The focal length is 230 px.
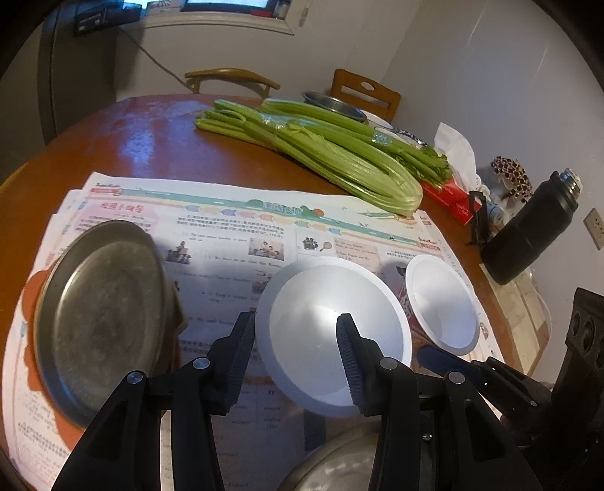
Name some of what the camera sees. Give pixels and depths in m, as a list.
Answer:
- steel plate (102, 321): 0.112 m
- paper (227, 234): 0.219 m

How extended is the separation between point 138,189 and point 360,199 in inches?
11.84

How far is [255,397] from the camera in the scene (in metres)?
0.14

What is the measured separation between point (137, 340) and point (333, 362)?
0.13m

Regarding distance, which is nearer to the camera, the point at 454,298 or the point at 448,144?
the point at 454,298

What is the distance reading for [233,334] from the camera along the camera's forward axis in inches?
3.91

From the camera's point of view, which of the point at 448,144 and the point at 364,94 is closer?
the point at 448,144

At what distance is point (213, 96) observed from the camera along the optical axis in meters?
0.48

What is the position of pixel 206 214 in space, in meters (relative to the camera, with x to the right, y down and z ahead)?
(-0.095, -0.046, 0.228)

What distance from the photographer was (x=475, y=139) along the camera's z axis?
2.156ft

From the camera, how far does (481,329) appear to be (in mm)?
255

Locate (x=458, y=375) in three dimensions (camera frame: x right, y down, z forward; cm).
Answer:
(5.9, 4.3, 6.2)

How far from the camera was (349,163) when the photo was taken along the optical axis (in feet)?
1.01

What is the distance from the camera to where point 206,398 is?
0.06 m

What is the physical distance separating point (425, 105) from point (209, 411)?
131.5 cm

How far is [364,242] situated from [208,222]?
0.591 ft

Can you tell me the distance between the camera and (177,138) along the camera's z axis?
0.31m

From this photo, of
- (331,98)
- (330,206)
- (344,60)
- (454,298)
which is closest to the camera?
(454,298)
